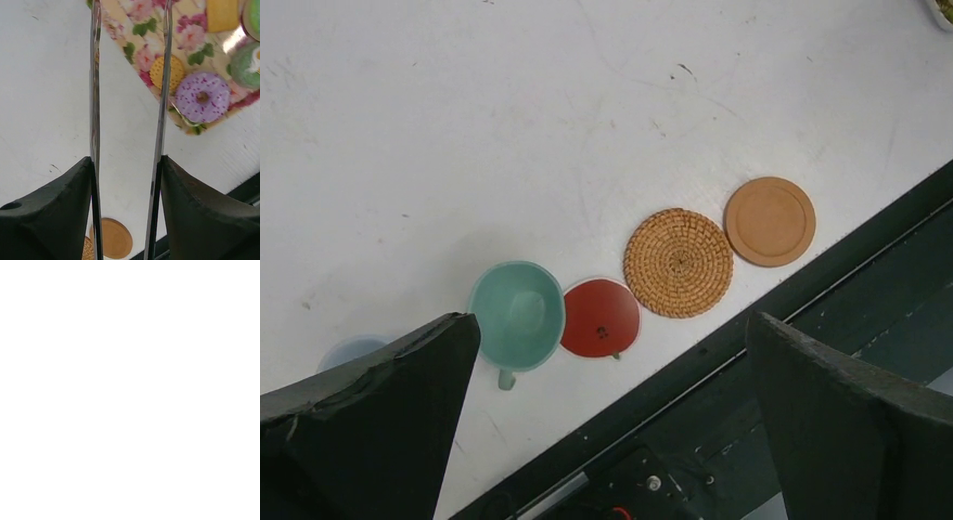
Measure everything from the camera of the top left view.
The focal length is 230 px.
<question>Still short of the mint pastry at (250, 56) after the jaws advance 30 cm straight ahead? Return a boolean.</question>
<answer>False</answer>
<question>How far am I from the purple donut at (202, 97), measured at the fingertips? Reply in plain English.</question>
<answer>The separation between the fingertips and the purple donut at (202, 97) measures 19.1 cm.</answer>
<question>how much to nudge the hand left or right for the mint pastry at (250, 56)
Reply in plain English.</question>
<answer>To be in line with the mint pastry at (250, 56), the fingertips should slide 14.1 cm to the right.</answer>
